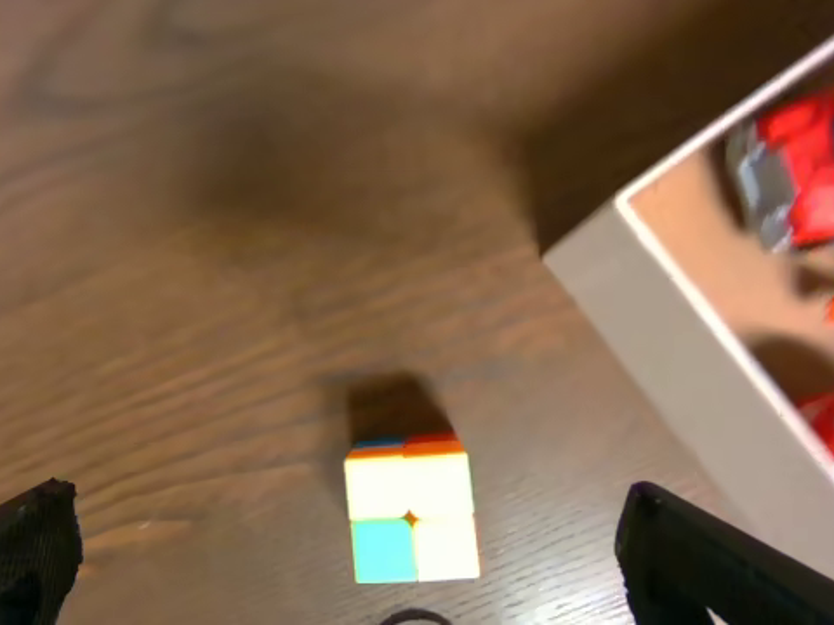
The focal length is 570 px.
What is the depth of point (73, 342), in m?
0.303
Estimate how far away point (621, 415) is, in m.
0.263
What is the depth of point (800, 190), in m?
0.217
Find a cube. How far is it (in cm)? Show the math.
Location: (379, 537)
Edge pixels: (381, 519), (386, 581)
Size in pixels = √((386 - 381)² + (581 - 519)²) = 62 px
Actual size ≈ 2.4 cm
Distance from the camera = focal length · actual size / size in pixels = 570 · 2.4 / 62 = 22.1 cm
